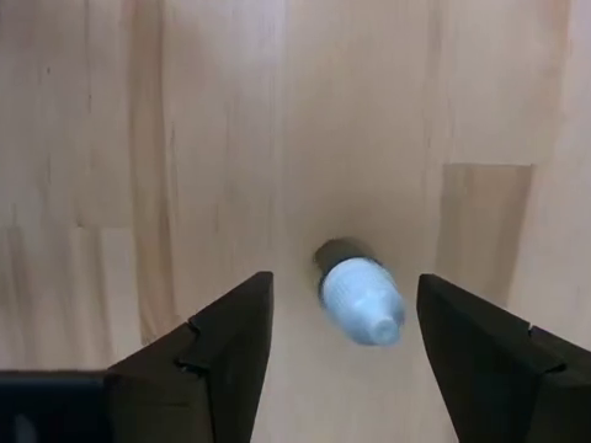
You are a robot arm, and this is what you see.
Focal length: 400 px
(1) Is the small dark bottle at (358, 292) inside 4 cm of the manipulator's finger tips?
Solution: Yes.
